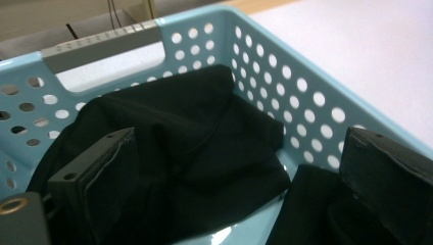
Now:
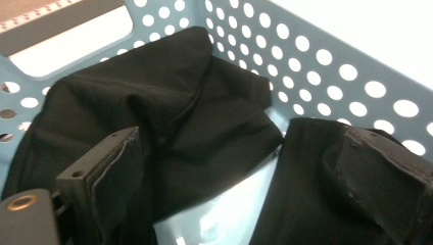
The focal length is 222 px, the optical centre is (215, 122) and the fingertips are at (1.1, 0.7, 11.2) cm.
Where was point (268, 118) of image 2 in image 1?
[278, 161]
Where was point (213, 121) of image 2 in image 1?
[226, 157]
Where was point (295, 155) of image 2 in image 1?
[301, 201]
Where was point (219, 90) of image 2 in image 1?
[234, 127]
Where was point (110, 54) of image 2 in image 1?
[141, 80]
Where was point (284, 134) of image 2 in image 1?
[292, 178]
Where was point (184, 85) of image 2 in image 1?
[203, 118]
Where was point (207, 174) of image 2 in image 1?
[215, 207]
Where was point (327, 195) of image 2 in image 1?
out of view
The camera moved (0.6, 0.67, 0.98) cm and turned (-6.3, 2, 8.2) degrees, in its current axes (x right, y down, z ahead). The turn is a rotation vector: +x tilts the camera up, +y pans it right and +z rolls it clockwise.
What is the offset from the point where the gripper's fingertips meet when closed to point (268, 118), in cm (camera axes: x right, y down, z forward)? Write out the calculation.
Same point in image 1: (278, 161)
Lens distortion: small
Without the rotation = (278, 161) rotated by (6.3, -2, -8.2) degrees = (272, 127)
Shift in y = 127 - 118 = 9 px, too small to triangulate
Depth ≈ 15.0 cm
Right of the camera = (x - centre x) * depth / focal length = (268 - 215) * 15.0 / 222 = 3.6 cm
Down from the camera = (y - centre y) * depth / focal length = (118 - 122) * 15.0 / 222 = -0.3 cm
From the fingertips = (right, down, depth) - fingertips = (3.6, -0.3, 15.0) - (1.1, 0.7, 11.2) = (2.5, -1.0, 3.8) cm
Between the fingers? no
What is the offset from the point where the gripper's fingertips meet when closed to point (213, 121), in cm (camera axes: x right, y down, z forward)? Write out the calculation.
Same point in image 1: (226, 157)
Lens distortion: small, but the point shifts too little to triangulate reliably
Depth ≈ 15.2 cm
Right of the camera = (x - centre x) * depth / focal length = (213 - 215) * 15.2 / 222 = -0.1 cm
Down from the camera = (y - centre y) * depth / focal length = (121 - 122) * 15.2 / 222 = -0.1 cm
From the fingertips = (right, down, depth) - fingertips = (-0.1, -0.1, 15.2) - (1.1, 0.7, 11.2) = (-1.2, -0.8, 4.0) cm
Between the fingers? no
